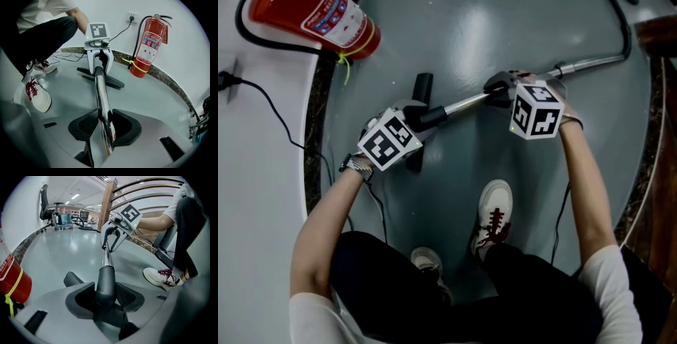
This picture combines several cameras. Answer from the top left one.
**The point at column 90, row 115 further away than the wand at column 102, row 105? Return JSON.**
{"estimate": false}

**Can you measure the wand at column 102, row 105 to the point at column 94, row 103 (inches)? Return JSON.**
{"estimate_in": 4.0}

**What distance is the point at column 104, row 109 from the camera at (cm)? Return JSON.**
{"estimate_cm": 10.7}

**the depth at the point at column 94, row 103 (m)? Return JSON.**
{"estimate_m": 0.198}

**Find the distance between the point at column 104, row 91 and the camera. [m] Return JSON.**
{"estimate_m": 0.128}

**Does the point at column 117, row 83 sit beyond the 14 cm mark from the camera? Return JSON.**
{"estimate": true}

